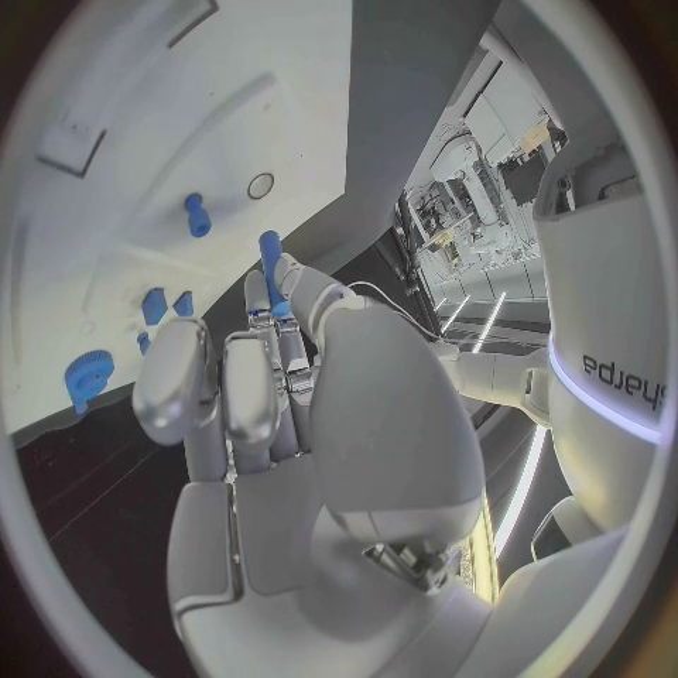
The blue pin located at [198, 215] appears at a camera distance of 3.4 inches.
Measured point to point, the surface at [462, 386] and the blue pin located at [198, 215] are 20.2 inches apart.
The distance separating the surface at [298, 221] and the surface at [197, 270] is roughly 4.8 inches.
